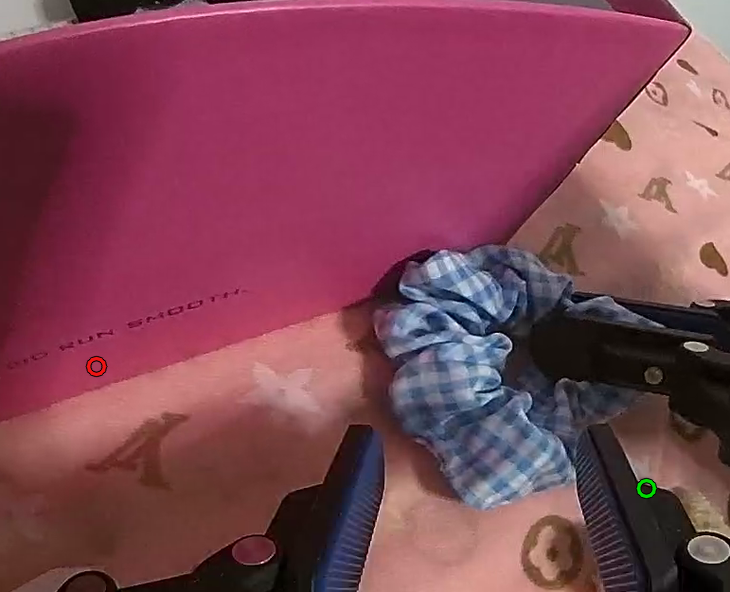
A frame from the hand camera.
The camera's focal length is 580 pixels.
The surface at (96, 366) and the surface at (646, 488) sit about 0.118 m from each other.
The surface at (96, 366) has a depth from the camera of 0.126 m.
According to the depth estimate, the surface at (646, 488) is 0.086 m from the camera.
